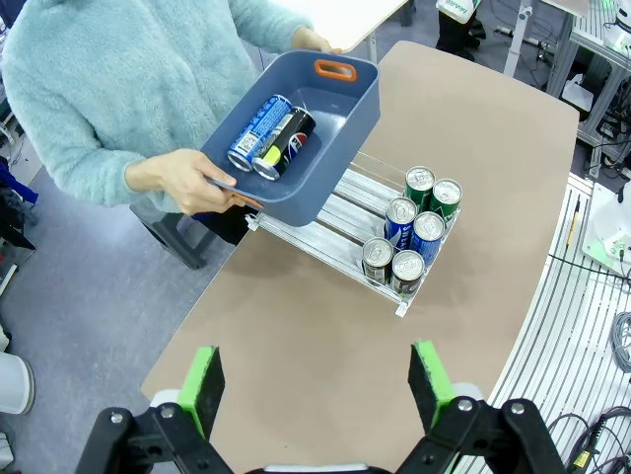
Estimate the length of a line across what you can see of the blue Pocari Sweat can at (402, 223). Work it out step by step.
Actual size ≈ 4.6 cm
Edges: (385, 220), (412, 225)
Size in the image = sqrt((412 - 385)^2 + (225 - 220)^2) = 27 px
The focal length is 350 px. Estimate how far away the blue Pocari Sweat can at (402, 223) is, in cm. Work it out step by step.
Depth = focal length * actual size / size in the image = 350 * 4.6 / 27 = 59.6 cm
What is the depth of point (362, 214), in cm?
73.4
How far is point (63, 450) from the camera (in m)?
1.407
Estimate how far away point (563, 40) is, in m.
1.275
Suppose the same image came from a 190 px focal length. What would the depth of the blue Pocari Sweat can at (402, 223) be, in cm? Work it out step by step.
Depth = focal length * actual size / size in the image = 190 * 4.6 / 27 = 32.4 cm
